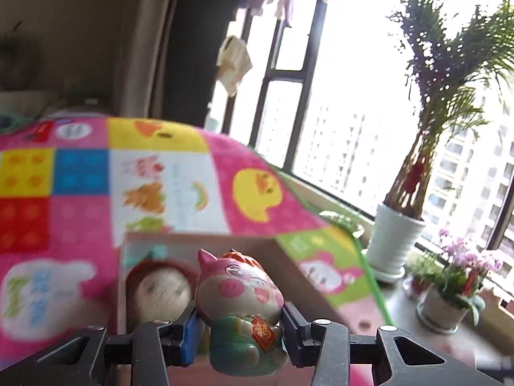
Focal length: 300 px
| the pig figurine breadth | 4 cm |
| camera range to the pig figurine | 12 cm |
